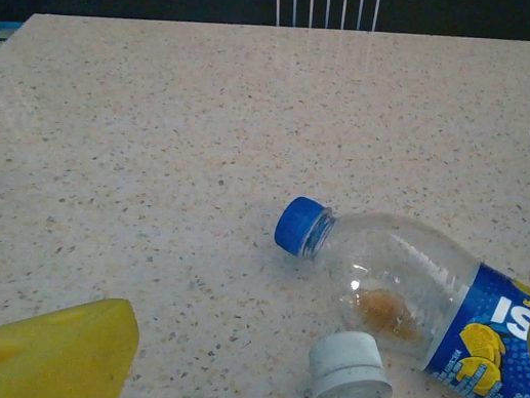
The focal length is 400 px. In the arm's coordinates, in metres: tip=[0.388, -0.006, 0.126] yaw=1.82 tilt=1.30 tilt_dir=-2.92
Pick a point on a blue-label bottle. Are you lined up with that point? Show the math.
Blue-label bottle: pixel (449, 310)
Where the gripper would land if lowered vertically: below the picture
Error right in the picture ≈ 0.056 m
Error up in the picture ≈ 0.039 m
Picture right, in the arm's axes = (cos(yaw), sin(yaw)) = (cos(1.82), sin(1.82)) = (-0.247, 0.969)
Picture up, in the arm's axes = (-sin(yaw), cos(yaw)) = (-0.969, -0.247)
Move = error right * picture right + error up * picture up = 0.056 * (-0.247, 0.969) + 0.039 * (-0.969, -0.247) = (-0.052, 0.045) m
Target = tip + move = (0.388, -0.006) + (-0.052, 0.045) = (0.336, 0.039) m
Distance to move = sqrt((-0.052)^2 + 0.045^2) = 0.069 m
Lined up (within 0.02 m)? 0.069 >= 0.02, so no
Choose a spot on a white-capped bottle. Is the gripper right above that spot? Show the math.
White-capped bottle: pixel (350, 366)
Where the gripper would land if lowered vertically: below the picture
Error right in the picture ≈ 0.015 m
Error up in the picture ≈ 0.018 m
Picture right, in the arm's axes = (cos(yaw), sin(yaw)) = (cos(1.82), sin(1.82)) = (-0.247, 0.969)
Picture up, in the arm's axes = (-sin(yaw), cos(yaw)) = (-0.969, -0.247)
Move = error right * picture right + error up * picture up = 0.015 * (-0.247, 0.969) + 0.018 * (-0.969, -0.247) = (-0.021, 0.010) m
Target = tip + move = (0.388, -0.006) + (-0.021, 0.010) = (0.367, 0.004) m
Distance to move = sqrt((-0.021)^2 + 0.010^2) = 0.023 m
Lined up (within 0.02 m)? 0.023 >= 0.02, so no
